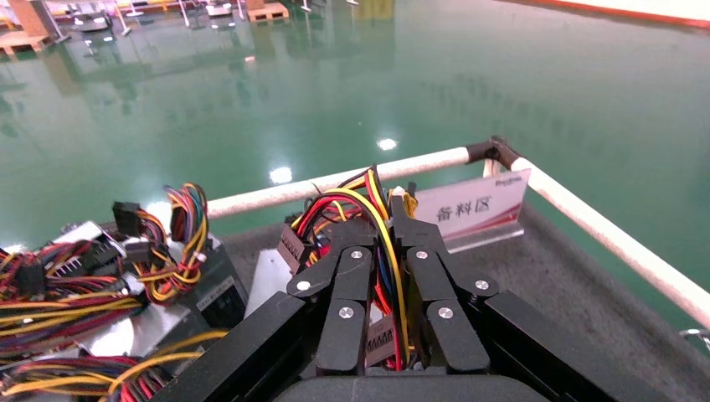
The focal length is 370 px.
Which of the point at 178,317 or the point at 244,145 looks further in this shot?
the point at 244,145

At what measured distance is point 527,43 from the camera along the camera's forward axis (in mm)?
3711

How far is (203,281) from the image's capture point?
36.1 centimetres

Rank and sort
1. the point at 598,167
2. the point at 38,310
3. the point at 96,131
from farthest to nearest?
the point at 96,131
the point at 598,167
the point at 38,310

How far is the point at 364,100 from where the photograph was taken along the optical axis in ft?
9.206

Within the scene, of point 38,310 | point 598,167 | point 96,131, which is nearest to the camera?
point 38,310

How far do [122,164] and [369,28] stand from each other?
3.247m

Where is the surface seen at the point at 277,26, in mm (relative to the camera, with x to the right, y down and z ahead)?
(-1010, -2254, 4592)

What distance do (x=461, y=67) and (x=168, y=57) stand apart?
2.914m

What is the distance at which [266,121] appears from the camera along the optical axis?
257.0cm

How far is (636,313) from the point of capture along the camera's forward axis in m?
0.410

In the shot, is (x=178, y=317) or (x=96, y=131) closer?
(x=178, y=317)

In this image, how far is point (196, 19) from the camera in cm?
486.5

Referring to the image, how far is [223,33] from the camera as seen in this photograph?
173.59 inches

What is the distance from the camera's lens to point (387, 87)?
9.781 ft

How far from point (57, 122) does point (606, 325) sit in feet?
11.077

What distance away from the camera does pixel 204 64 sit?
3548 mm

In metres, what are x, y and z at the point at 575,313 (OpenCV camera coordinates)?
(0.249, 0.125, 0.415)

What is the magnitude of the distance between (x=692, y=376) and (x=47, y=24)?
18.426 ft

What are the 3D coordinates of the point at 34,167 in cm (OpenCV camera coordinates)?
(-190.9, -21.8, 213.8)

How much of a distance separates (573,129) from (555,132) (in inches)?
5.26

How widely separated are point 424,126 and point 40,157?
2424mm

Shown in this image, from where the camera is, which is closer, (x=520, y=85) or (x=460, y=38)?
(x=520, y=85)
